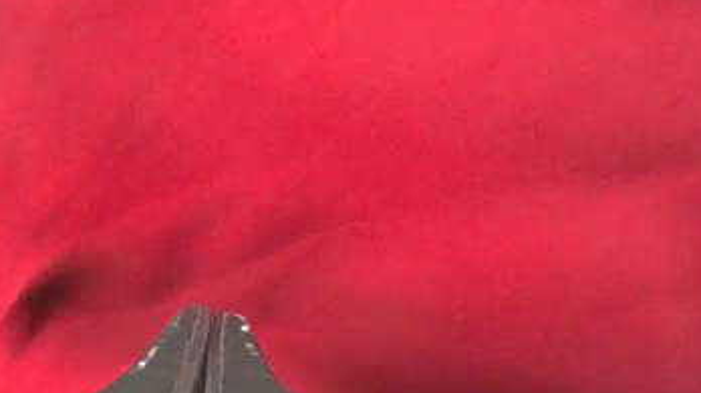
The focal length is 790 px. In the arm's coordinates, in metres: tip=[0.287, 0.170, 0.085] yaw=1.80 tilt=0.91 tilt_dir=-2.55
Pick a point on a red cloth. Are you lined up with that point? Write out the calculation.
Red cloth: pixel (403, 55)
Where the gripper would land if lowered straight down: (318, 300)
Gap right in the picture ≈ 0.023 m
Gap up in the picture ≈ 0.061 m
Picture right, in the arm's axes = (cos(yaw), sin(yaw)) = (cos(1.80), sin(1.80)) = (-0.227, 0.974)
Picture up, in the arm's axes = (-sin(yaw), cos(yaw)) = (-0.974, -0.227)
Move = gap right · picture right + gap up · picture up = 0.023 · (-0.227, 0.974) + 0.061 · (-0.974, -0.227) = (-0.065, 0.009) m
New position = tip + move = (0.287, 0.170) + (-0.065, 0.009) = (0.222, 0.179) m
Distance to move = √((-0.065)² + 0.009²) = 0.066 m
Lined up (within 0.02 m)? 0.066 ≥ 0.02, so no
